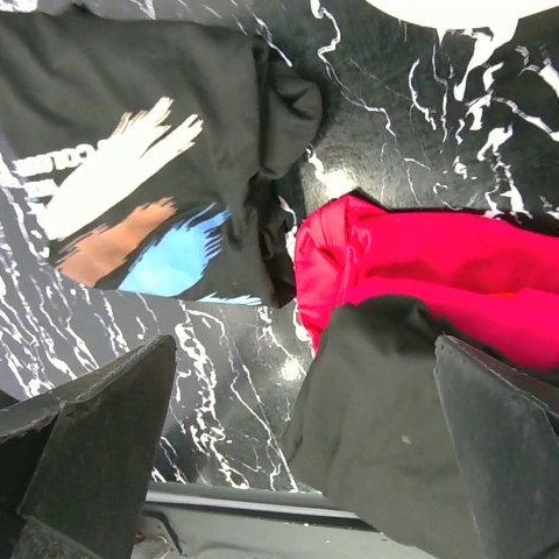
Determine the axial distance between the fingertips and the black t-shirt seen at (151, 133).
approximately 19.7 cm
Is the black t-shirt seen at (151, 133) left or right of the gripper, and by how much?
10.3 cm to the left
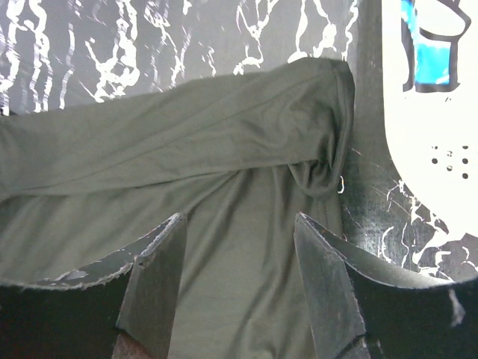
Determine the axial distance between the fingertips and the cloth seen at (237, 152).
approximately 12.6 cm
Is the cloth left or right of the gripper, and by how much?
0.2 cm to the left
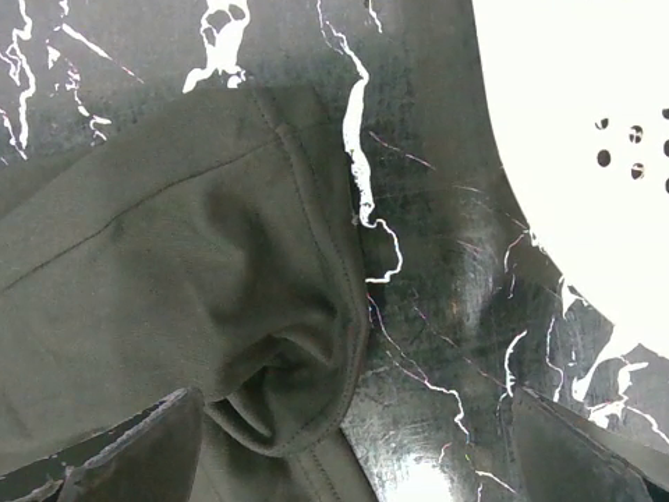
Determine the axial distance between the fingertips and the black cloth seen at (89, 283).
approximately 4.7 cm
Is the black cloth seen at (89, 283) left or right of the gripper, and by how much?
8.8 cm to the left
